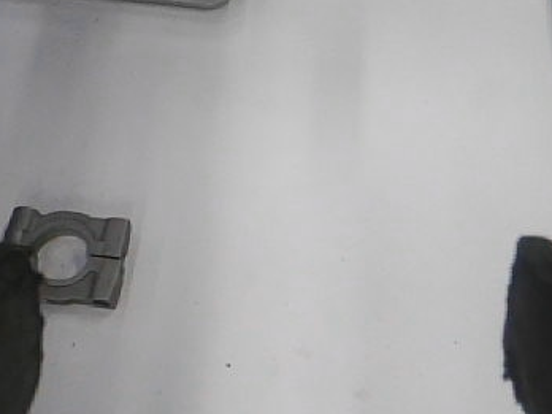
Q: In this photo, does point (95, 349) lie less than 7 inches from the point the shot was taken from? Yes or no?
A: no
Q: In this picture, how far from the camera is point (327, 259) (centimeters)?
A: 35.4
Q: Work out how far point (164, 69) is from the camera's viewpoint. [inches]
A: 15.4
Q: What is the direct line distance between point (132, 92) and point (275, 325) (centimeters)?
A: 13.4
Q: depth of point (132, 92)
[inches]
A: 15.0
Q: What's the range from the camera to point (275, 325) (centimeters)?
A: 33.8
